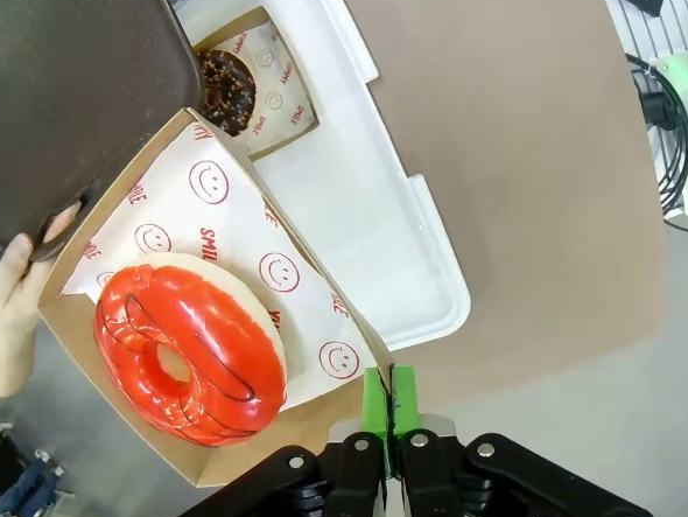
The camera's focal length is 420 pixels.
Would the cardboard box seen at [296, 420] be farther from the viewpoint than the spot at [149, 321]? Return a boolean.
true
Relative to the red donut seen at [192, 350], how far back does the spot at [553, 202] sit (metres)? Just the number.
0.26
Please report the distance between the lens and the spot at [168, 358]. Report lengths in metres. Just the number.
0.16
